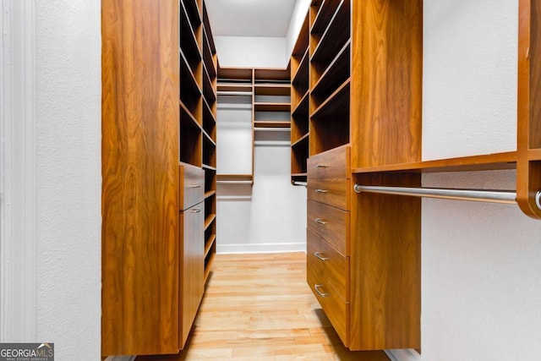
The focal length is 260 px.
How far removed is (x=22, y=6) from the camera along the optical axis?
0.68m

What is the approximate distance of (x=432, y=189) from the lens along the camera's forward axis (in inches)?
27.3

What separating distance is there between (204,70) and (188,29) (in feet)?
2.15

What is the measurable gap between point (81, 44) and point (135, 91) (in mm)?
234

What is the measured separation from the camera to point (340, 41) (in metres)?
1.77

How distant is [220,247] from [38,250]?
7.78 feet

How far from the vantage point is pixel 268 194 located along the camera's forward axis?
3111mm

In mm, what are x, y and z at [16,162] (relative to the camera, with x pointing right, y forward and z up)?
(-660, 671, 46)

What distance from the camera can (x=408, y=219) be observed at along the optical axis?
112 cm

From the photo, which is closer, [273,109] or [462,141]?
[462,141]

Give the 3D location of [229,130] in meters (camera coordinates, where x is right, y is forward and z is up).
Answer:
(-0.48, 3.04, 0.59)

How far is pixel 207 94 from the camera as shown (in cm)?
251

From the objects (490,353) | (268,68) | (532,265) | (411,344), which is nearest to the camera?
(532,265)

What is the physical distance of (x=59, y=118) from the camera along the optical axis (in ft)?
2.73

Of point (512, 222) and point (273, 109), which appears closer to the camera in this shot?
point (512, 222)

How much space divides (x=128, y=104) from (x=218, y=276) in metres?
1.66

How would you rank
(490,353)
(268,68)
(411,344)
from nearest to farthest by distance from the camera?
(490,353)
(411,344)
(268,68)

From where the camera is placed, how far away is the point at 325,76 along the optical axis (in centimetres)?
171

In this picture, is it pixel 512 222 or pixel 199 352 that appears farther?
pixel 199 352

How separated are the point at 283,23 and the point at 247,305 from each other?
2875mm

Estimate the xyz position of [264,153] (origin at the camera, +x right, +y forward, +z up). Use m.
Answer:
(-0.08, 3.10, 0.32)

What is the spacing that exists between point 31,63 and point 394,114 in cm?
128

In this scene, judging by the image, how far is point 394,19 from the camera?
44.6 inches
